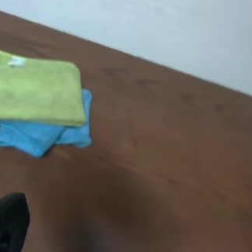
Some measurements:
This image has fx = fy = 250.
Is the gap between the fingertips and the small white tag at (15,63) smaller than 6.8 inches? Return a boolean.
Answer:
false
